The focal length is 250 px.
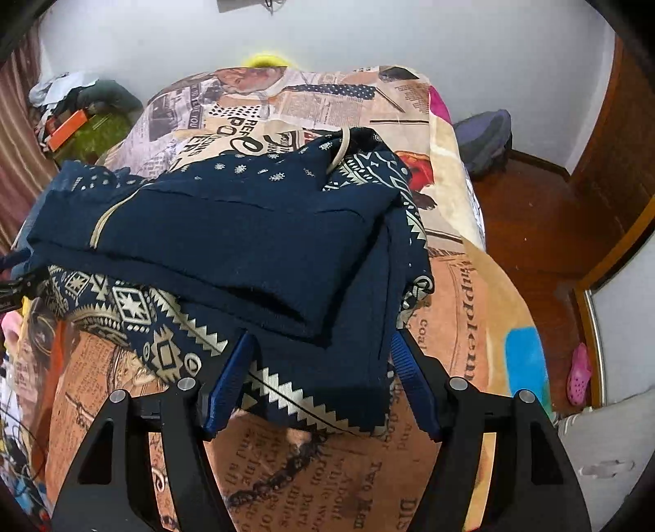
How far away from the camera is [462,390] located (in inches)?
2.60

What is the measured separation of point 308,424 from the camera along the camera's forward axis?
99mm

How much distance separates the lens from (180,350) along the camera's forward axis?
0.12 meters

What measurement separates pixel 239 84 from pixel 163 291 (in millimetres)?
604

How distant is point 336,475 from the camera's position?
0.325ft

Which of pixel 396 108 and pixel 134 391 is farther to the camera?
pixel 396 108

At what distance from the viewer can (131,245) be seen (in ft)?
0.40

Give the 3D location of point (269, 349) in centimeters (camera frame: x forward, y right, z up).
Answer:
(10.9, -2.3, -3.5)

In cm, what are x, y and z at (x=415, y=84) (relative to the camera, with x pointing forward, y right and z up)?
(44.8, 22.8, 44.7)

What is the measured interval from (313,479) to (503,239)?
3.741ft

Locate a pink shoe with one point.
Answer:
(579,373)

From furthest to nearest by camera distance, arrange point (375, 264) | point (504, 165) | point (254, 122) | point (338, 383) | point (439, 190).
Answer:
point (504, 165) → point (254, 122) → point (439, 190) → point (375, 264) → point (338, 383)

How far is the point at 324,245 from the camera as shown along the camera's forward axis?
0.394ft

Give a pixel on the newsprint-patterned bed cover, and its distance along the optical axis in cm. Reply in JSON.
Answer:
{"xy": [470, 327], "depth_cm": 15.5}

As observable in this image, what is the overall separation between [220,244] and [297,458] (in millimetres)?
120

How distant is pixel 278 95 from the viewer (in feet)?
1.49

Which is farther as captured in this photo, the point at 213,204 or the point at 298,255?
the point at 213,204

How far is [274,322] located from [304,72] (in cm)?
60.1

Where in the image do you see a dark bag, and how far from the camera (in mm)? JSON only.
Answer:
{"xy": [487, 138], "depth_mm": 890}

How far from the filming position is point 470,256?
21.9 centimetres
